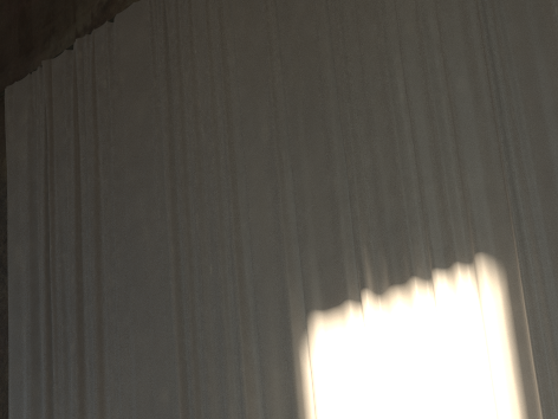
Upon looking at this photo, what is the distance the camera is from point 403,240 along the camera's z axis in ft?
28.9

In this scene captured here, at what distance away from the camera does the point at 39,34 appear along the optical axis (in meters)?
13.3

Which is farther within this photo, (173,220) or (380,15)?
(173,220)

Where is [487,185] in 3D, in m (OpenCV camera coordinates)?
(1.64, -0.17, 8.55)

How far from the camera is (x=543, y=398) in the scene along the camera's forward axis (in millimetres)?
7532

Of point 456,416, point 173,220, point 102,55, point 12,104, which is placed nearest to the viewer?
point 456,416

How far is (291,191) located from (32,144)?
13.4 feet

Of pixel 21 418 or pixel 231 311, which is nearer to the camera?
pixel 231 311

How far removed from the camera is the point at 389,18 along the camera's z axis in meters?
9.74

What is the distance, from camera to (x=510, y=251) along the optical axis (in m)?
8.23

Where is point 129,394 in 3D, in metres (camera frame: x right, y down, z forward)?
(-1.49, 1.82, 10.23)

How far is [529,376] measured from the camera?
7.76 meters

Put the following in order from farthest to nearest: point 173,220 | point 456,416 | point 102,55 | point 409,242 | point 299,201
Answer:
point 102,55
point 173,220
point 299,201
point 409,242
point 456,416

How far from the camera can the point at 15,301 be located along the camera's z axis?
11821mm

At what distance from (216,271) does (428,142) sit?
92.0 inches

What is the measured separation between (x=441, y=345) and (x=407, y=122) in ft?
6.71

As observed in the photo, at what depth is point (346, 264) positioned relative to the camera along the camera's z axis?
29.8 ft

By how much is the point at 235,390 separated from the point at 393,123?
2693 mm

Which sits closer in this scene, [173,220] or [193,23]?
[173,220]

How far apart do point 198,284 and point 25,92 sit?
13.4ft

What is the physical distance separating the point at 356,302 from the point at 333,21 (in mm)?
2682

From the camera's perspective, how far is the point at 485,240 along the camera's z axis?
8366mm

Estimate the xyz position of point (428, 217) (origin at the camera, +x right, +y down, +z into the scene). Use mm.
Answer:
(1211, 78, 8728)
